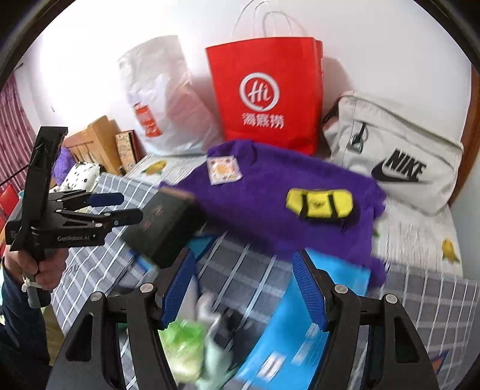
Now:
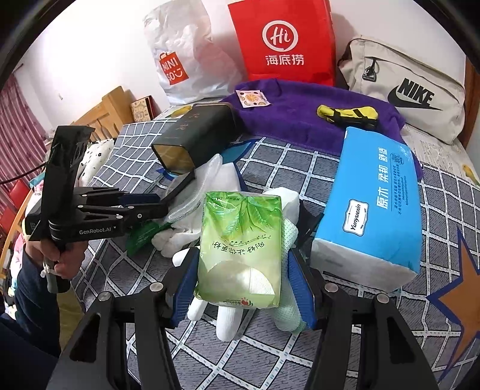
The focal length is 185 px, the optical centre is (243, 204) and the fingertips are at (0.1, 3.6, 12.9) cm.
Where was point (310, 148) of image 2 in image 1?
[269, 252]
